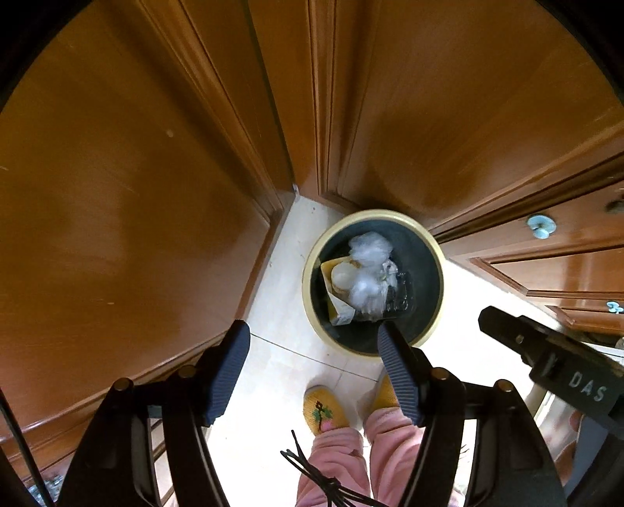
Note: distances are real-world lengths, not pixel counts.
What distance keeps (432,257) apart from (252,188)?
306 millimetres

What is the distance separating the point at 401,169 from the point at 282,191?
0.249 m

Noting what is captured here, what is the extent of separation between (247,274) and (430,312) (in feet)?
1.119

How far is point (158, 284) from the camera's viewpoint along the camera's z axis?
180 millimetres

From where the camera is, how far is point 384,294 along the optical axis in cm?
44.6

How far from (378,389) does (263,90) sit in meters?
0.659

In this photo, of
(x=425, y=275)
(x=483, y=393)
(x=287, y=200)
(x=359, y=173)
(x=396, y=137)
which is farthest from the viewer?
(x=287, y=200)

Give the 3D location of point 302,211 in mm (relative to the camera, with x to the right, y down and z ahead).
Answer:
(-20, -134, 593)

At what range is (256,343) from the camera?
1.892ft

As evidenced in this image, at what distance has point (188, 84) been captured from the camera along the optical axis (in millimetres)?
110

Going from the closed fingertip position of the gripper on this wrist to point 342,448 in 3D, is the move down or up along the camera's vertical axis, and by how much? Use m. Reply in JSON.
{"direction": "down", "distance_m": 0.369}

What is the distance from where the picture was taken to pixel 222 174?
22.1 cm

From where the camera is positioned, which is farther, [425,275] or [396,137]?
[425,275]

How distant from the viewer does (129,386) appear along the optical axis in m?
0.063

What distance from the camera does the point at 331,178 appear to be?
1.291 feet

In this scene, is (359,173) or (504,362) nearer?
(359,173)

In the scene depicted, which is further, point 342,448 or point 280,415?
point 280,415

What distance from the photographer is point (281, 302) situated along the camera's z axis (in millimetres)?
582

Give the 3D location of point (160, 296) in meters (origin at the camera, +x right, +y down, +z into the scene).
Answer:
(-0.136, 0.029, 0.188)

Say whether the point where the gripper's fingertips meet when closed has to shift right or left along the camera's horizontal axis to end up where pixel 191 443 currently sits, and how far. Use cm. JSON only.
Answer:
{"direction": "left", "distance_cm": 3.2}

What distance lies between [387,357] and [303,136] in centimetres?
28.4

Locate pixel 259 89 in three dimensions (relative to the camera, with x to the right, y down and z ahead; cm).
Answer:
(-4.8, -16.7, 18.2)

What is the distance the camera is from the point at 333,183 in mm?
410

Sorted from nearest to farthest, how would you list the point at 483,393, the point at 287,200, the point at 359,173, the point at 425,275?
1. the point at 483,393
2. the point at 359,173
3. the point at 425,275
4. the point at 287,200

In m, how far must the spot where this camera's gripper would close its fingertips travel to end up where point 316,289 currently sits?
0.295

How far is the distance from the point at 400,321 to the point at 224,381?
40.8 centimetres

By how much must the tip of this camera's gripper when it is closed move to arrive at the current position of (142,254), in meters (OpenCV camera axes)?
(-0.123, -0.042, 0.016)
